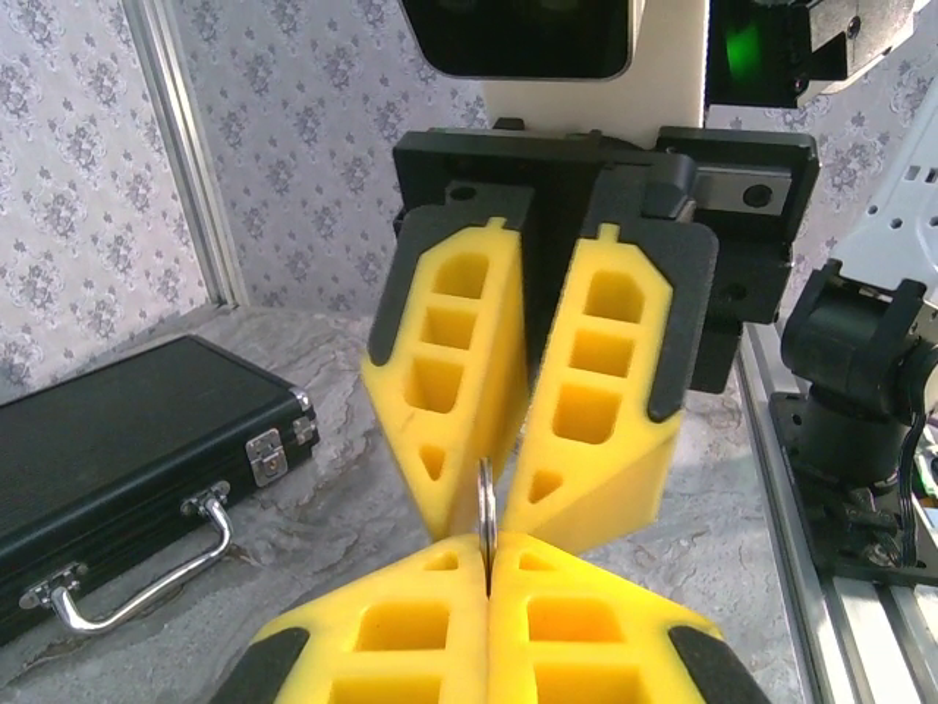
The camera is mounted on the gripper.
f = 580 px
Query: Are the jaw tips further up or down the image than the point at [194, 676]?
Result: up
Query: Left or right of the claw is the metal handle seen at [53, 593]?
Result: left
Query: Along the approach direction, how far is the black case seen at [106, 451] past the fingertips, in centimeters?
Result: 26 cm
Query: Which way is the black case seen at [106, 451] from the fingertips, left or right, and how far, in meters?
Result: left by 0.26 m
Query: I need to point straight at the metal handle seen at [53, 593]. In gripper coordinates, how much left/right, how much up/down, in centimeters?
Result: left by 25 cm and down by 20 cm
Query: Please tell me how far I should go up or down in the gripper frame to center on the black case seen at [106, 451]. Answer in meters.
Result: down by 0.16 m
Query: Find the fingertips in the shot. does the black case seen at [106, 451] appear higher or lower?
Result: higher
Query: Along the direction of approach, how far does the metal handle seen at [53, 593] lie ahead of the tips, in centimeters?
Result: 17 cm
